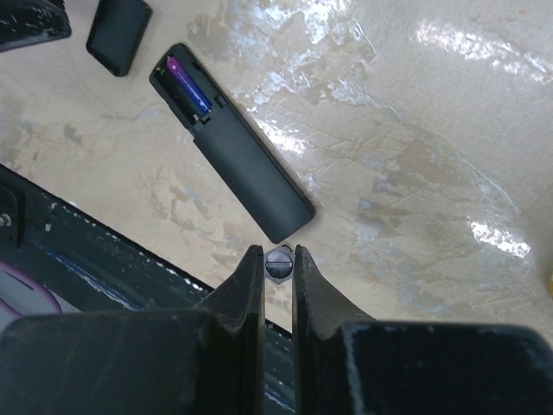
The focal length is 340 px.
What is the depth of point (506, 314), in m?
0.206
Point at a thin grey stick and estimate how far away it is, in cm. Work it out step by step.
Position in the image: (278, 262)
Edges: (279, 246), (279, 284)
Size in the image = 284 - 246 = 38 px
Physical size ≈ 1.4 cm
Distance from the camera = focal length × physical size / size in the image = 340 × 1.4 / 38 = 12.5 cm
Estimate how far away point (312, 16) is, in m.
0.196
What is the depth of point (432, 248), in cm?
21.1
